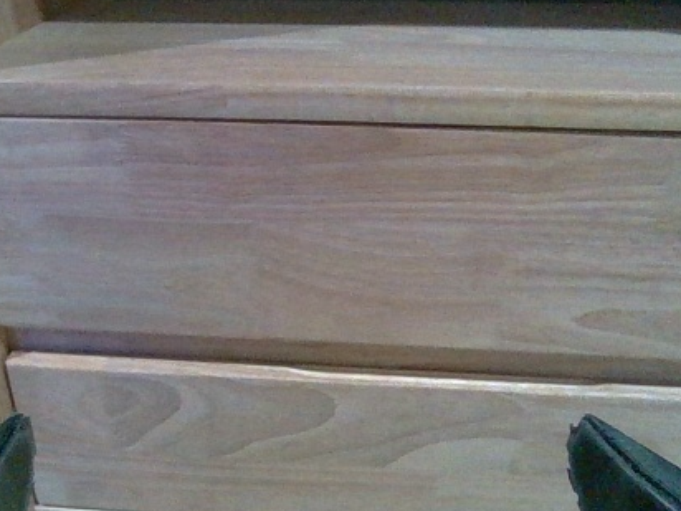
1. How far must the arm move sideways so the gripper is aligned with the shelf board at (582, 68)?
17.6 centimeters right
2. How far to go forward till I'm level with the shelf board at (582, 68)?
29.4 centimeters
